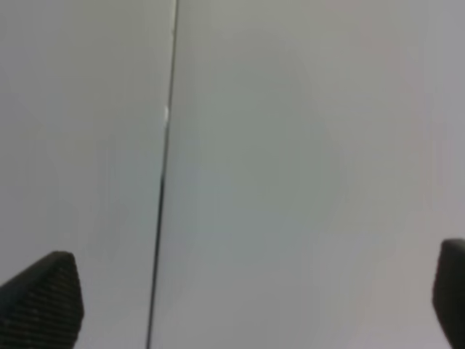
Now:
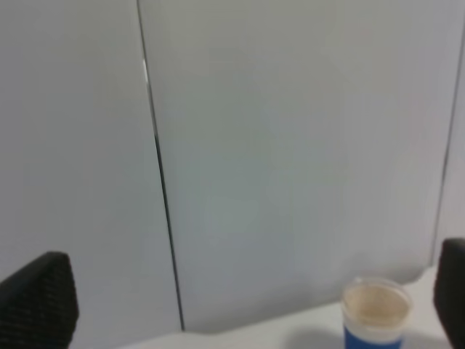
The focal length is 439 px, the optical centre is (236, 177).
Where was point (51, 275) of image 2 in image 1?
on the gripper
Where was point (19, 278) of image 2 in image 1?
on the gripper
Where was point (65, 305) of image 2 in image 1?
on the gripper
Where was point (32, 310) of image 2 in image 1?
on the gripper
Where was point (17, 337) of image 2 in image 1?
on the gripper
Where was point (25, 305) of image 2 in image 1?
on the gripper
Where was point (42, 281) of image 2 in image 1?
on the gripper
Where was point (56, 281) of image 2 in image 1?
on the gripper
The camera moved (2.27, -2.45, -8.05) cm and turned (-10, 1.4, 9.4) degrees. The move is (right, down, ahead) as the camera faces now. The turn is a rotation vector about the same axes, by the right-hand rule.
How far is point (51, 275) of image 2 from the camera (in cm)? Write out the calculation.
In image 1: it moves with the camera, so can't triangulate
Estimated depth ≈ 10.7 cm
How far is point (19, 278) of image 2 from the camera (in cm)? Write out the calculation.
In image 1: it moves with the camera, so can't triangulate
Estimated depth ≈ 10.4 cm
